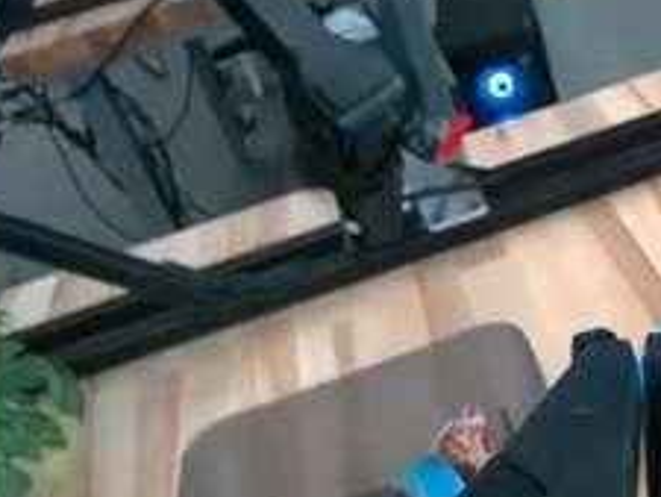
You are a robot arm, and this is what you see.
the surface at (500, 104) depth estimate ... 215.4 cm
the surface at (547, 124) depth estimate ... 87.3 cm
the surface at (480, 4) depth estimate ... 223.5 cm
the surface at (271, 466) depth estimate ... 57.5 cm
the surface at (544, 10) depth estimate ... 352.3 cm
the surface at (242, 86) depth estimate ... 292.2 cm
